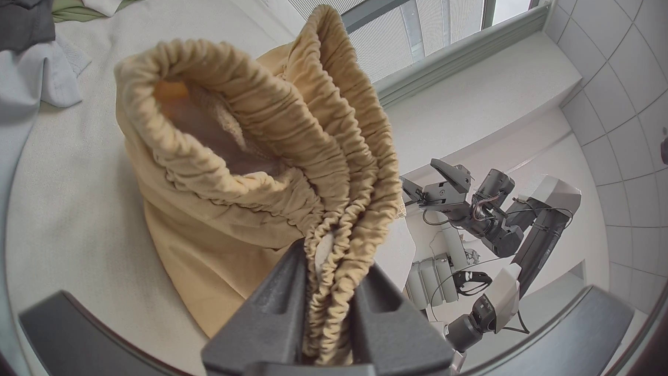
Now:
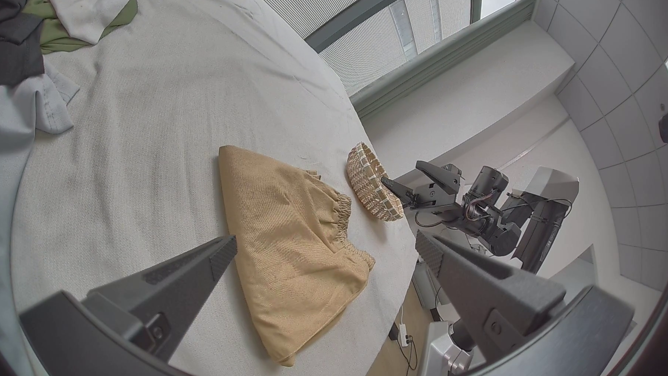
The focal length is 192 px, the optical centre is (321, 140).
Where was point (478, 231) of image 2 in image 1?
[482, 232]
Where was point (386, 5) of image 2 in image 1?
[398, 4]
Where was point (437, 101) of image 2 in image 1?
[441, 104]
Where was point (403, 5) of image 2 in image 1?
[414, 5]
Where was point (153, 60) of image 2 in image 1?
[171, 37]
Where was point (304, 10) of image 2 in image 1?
[316, 3]
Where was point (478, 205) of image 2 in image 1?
[485, 207]
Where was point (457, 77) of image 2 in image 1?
[463, 82]
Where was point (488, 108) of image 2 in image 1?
[492, 115]
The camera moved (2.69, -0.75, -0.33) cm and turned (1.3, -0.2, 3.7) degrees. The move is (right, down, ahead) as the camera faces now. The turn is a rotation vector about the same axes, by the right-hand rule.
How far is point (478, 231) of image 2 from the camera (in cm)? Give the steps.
Match in image 1: (482, 232)
Lens distortion: too large to triangulate
Depth by eye ≈ 26.8 cm
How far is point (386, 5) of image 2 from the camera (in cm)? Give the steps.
Match in image 1: (398, 4)
Lens distortion: too large to triangulate
Depth by eye ≈ 114.7 cm
